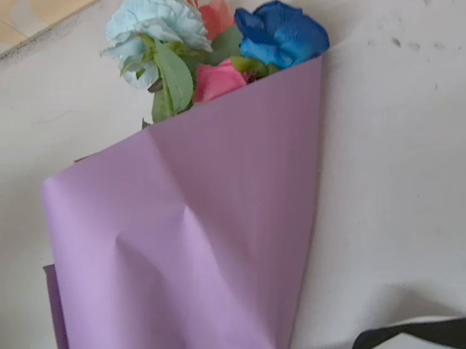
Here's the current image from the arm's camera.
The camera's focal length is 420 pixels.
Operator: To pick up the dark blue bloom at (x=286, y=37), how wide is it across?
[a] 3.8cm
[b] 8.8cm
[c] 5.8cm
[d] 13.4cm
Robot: c
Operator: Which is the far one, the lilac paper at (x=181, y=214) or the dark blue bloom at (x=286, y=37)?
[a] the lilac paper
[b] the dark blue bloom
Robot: b
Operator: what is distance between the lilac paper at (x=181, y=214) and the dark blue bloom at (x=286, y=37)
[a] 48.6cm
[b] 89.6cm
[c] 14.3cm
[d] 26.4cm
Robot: c
